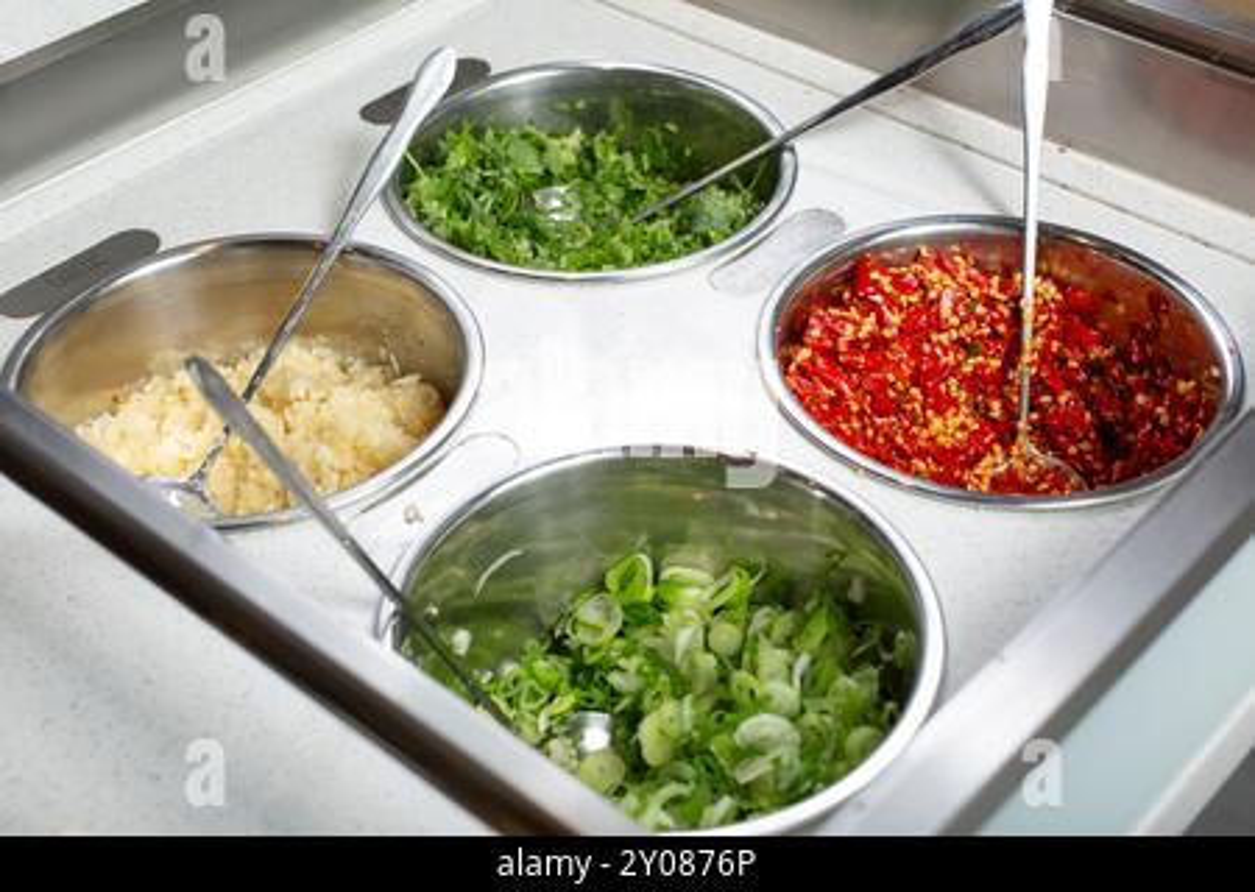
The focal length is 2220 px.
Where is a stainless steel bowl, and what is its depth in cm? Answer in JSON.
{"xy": [665, 514], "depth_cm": 70.7}
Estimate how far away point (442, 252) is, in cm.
78.7
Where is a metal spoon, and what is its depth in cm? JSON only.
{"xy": [324, 266], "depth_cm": 74.6}
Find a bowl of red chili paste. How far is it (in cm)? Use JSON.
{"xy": [955, 358], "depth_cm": 77.0}
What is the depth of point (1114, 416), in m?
0.756
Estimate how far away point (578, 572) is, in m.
0.714
